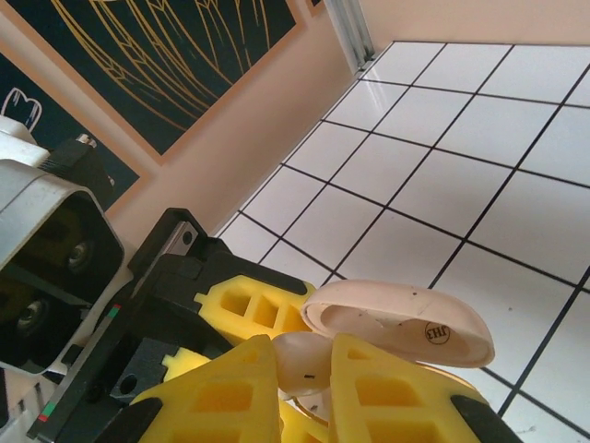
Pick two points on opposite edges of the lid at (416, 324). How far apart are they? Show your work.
True span ≈ 5.1 cm
Edge pixels: (302, 307), (490, 335)
Apparent span = sqrt((490 - 302)^2 + (335 - 307)^2) = 190 px
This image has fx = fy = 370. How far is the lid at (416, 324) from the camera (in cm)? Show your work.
Distance = focal length * true span / apparent span = 370 * 5.1 / 190 = 9.9 cm
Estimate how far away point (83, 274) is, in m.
0.101
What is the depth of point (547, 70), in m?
0.440
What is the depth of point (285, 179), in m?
0.548
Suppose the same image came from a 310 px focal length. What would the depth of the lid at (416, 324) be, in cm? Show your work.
Distance = focal length * true span / apparent span = 310 * 5.1 / 190 = 8.3 cm
